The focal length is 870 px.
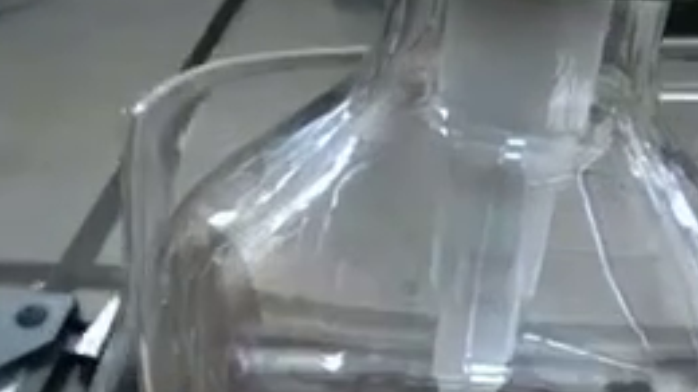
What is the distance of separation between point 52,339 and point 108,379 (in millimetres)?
20

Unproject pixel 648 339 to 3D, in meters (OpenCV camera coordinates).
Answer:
(0.027, 0.013, 0.075)

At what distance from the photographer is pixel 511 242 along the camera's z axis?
75 millimetres

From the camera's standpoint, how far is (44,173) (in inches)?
82.59

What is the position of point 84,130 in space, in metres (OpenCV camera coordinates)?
(-0.667, -0.159, 2.277)

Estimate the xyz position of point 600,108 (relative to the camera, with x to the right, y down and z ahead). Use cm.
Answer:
(2.2, -0.7, 7.7)

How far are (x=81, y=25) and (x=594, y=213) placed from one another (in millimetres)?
2980

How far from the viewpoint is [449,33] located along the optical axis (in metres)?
0.077

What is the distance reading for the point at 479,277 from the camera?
0.074 metres

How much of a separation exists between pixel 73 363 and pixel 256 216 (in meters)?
0.180

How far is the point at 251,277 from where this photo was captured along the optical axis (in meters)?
0.079

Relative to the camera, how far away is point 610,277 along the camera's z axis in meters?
0.076

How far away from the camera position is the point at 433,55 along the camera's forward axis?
0.078 meters

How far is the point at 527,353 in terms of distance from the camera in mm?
74

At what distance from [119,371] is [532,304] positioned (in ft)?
0.616

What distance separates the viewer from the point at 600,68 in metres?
0.075
